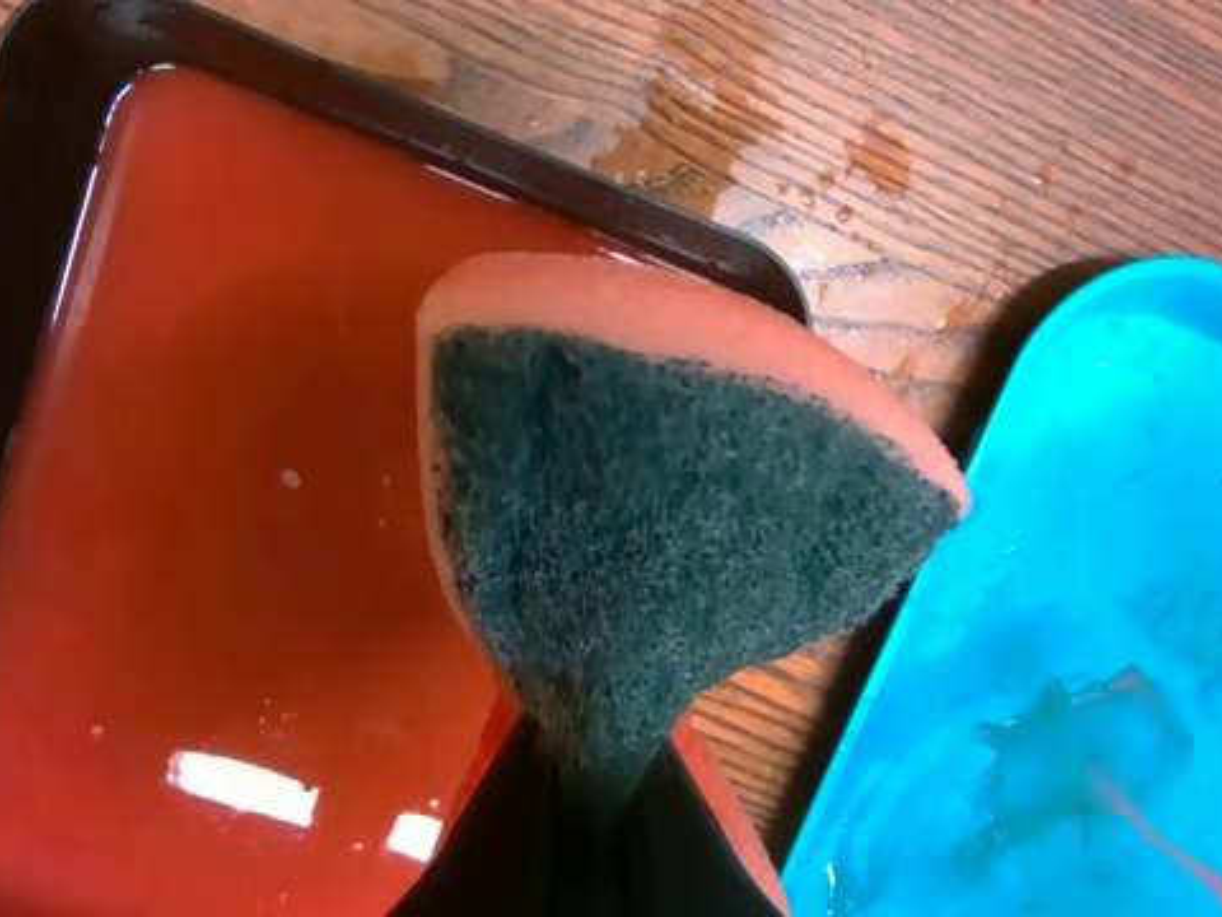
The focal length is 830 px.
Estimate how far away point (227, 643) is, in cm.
23.4
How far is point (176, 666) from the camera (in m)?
0.234
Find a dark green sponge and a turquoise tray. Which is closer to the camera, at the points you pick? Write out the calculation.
Dark green sponge: at (688, 520), depth ≈ 7.5 cm
Turquoise tray: at (1106, 673), depth ≈ 26.4 cm
Comparison: 7.5 < 26.4
Closer to the camera: dark green sponge
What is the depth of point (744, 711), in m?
0.258
